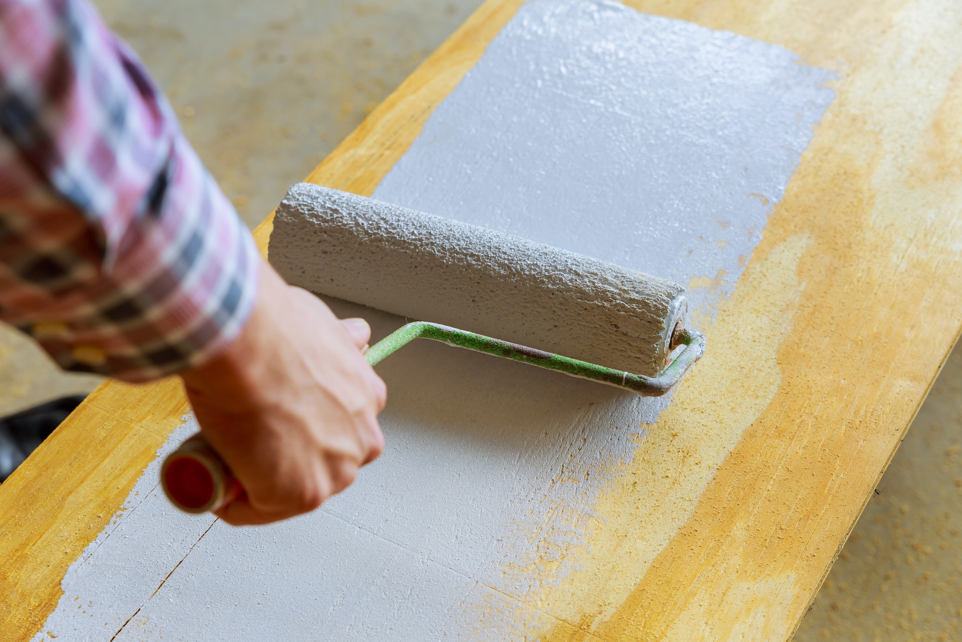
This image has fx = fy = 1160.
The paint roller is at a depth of 0.62 m.
